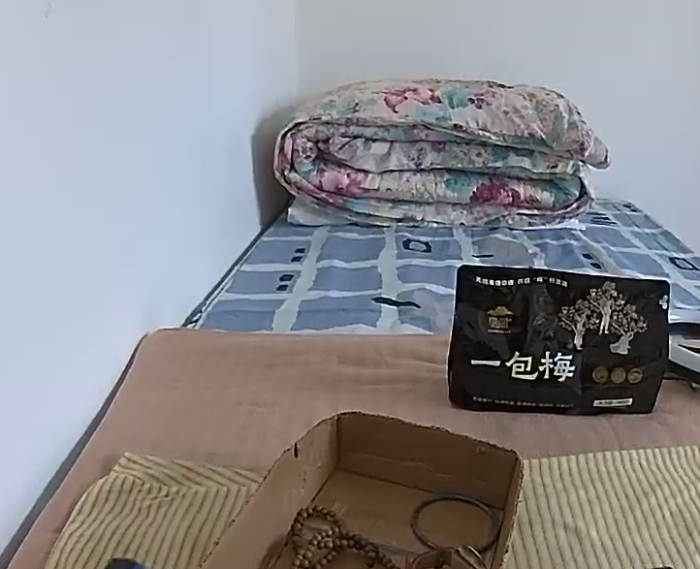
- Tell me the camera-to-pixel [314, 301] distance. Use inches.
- 36.6 in
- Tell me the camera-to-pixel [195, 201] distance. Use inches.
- 37.6 in
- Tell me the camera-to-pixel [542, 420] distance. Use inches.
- 23.2 in
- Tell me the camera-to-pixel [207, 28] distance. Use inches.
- 37.7 in
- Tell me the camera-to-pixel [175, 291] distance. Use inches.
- 34.2 in
